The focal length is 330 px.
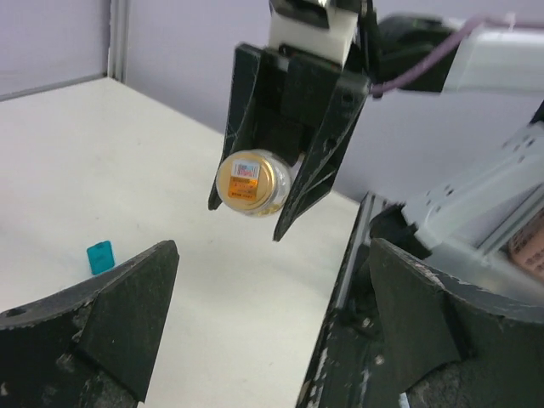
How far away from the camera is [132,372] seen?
10.0 cm

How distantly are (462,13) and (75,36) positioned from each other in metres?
0.804

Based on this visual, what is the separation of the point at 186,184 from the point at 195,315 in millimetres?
268

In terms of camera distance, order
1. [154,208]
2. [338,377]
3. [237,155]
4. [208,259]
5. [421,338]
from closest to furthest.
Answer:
[421,338]
[237,155]
[338,377]
[208,259]
[154,208]

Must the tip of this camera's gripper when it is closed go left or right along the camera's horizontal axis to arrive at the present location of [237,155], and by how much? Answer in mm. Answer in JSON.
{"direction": "left", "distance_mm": 23}

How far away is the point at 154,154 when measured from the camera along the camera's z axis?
0.645 metres

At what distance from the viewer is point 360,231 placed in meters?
0.674

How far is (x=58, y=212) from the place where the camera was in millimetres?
468

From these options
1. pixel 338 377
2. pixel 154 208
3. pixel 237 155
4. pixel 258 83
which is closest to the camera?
pixel 237 155

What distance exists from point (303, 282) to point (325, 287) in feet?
0.125

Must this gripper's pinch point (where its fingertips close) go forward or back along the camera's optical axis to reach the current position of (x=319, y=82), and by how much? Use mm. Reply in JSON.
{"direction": "forward", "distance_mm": 85}

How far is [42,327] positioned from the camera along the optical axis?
6.3 centimetres

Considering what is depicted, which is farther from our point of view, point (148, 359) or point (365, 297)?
point (365, 297)

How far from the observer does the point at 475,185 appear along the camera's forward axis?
411mm

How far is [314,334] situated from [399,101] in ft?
1.630

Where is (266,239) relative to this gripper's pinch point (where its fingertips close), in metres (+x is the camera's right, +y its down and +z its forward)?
(-0.016, 0.042, 0.422)

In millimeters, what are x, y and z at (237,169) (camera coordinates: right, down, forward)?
(-25, -21, 211)

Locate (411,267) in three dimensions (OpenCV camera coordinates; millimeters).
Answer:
(43, 20, 106)

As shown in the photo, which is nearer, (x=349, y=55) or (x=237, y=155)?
(x=237, y=155)

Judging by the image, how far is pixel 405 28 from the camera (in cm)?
29.3

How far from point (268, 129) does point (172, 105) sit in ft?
2.259

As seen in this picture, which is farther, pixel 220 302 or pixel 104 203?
pixel 104 203

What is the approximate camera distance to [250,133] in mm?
268

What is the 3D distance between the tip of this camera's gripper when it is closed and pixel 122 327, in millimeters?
71

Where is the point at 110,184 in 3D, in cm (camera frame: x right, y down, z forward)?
(-27.5, -3.2, 54.4)

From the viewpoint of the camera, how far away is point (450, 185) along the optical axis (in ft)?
1.441

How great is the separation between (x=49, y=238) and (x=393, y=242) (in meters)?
0.459
